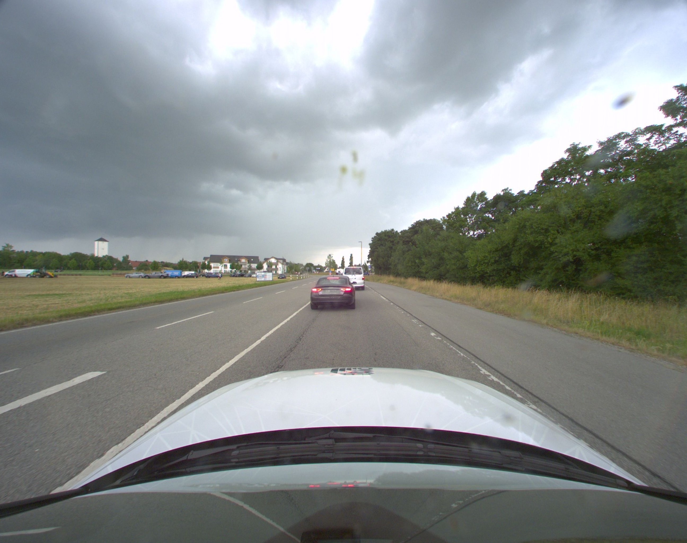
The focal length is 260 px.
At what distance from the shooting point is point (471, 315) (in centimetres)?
926

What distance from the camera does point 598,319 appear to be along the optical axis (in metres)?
8.21

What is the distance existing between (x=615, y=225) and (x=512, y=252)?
670 centimetres

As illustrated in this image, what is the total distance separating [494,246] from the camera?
19552 mm

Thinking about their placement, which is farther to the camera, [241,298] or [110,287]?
[110,287]

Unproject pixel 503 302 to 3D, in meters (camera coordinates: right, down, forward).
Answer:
(6.70, 1.40, 11.11)

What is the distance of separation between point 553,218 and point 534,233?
2.01 metres

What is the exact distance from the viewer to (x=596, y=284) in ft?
44.4

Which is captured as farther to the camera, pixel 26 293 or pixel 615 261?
pixel 26 293

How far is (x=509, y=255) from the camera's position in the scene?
68.0ft

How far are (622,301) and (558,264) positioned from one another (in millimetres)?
5372

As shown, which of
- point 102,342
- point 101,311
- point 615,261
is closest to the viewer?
point 102,342

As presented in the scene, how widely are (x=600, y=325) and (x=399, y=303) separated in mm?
6970

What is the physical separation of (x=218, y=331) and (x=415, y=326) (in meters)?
5.29

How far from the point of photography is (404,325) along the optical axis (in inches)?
285

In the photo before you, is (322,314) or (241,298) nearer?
(322,314)

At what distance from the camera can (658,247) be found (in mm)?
10865

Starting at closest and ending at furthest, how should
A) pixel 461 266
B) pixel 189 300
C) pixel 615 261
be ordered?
pixel 615 261 → pixel 189 300 → pixel 461 266

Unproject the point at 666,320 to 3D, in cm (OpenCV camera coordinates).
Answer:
(847, 132, 685)

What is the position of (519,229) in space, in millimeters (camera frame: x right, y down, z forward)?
(10624, -2490, 15962)

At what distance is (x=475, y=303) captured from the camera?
13054 millimetres

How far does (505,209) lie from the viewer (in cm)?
3441

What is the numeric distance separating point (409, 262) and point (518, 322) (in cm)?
2764
